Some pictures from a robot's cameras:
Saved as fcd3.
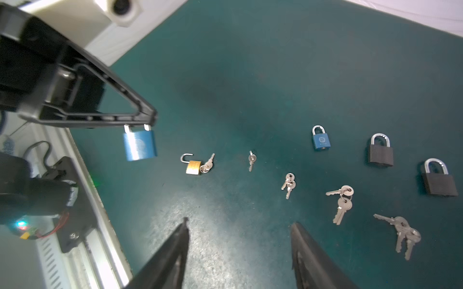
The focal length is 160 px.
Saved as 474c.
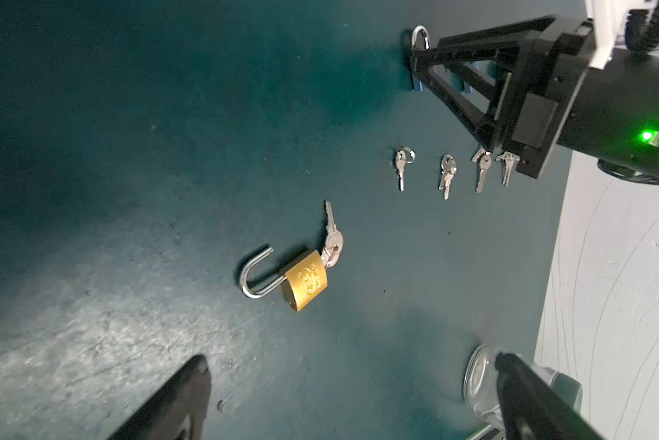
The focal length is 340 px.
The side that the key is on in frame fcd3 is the right.
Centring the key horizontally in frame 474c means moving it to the left.
